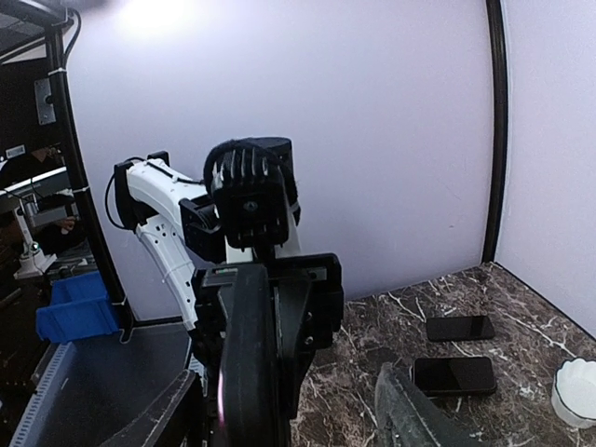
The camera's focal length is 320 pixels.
(1) hey which is further back, the case at (x=246, y=355) or the spot at (x=156, y=382)
Answer in a sentence.
Solution: As for the case at (x=246, y=355) and the spot at (x=156, y=382), the farther away is the spot at (x=156, y=382).
(2) hey which is further back, the spot at (x=550, y=305) or the spot at (x=317, y=345)
Answer in a sentence.
Solution: As for the spot at (x=550, y=305) and the spot at (x=317, y=345), the farther away is the spot at (x=550, y=305).
(3) hey which is further back, the spot at (x=429, y=259) or the spot at (x=534, y=55)
Answer in a sentence.
Solution: As for the spot at (x=429, y=259) and the spot at (x=534, y=55), the farther away is the spot at (x=429, y=259).
(4) hey which is further back, the spot at (x=483, y=415) or the spot at (x=341, y=220)
Answer in a sentence.
Solution: As for the spot at (x=483, y=415) and the spot at (x=341, y=220), the farther away is the spot at (x=341, y=220).
(5) If you measured straight from the spot at (x=429, y=259) to the case at (x=246, y=355) with a ruler, what would you get? Answer in a sentence.
Solution: Measured in 3D, the distance from the spot at (x=429, y=259) to the case at (x=246, y=355) is 82.4 centimeters.
